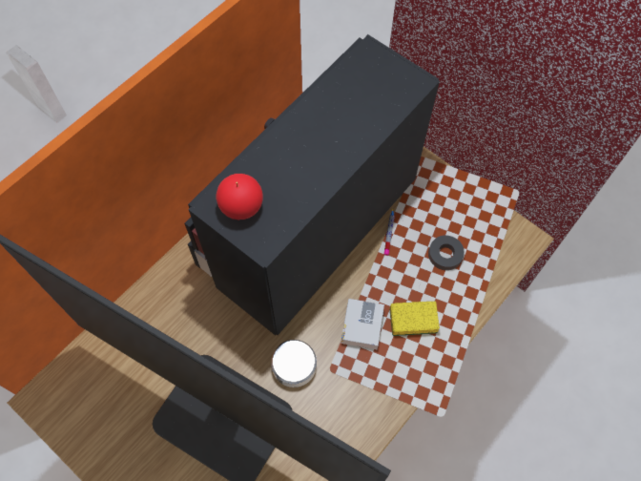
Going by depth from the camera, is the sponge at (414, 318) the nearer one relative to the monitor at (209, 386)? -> Nope.
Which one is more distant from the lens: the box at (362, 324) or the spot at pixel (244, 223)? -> box at (362, 324)
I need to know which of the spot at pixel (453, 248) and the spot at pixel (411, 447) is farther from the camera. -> spot at pixel (411, 447)
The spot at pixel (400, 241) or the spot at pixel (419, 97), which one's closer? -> spot at pixel (419, 97)
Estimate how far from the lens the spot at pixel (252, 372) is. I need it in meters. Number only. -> 1.34
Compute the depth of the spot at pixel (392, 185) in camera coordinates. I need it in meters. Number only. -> 1.39
